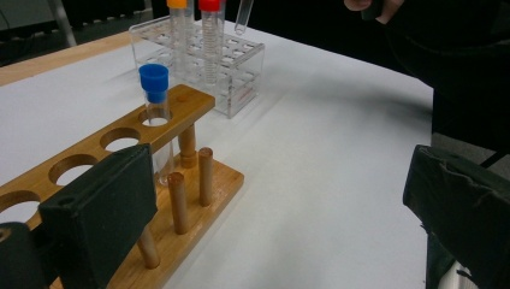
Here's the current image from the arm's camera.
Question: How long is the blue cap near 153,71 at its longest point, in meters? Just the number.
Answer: 0.02

